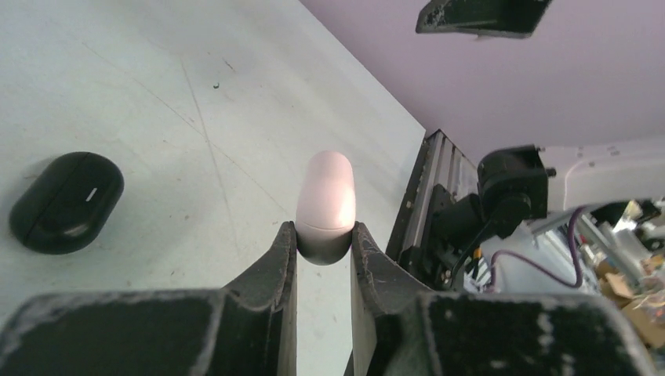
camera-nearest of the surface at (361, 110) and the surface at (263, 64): The surface at (263, 64)
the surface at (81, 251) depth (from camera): 19.3 centimeters
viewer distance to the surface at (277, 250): 10.8 centimeters
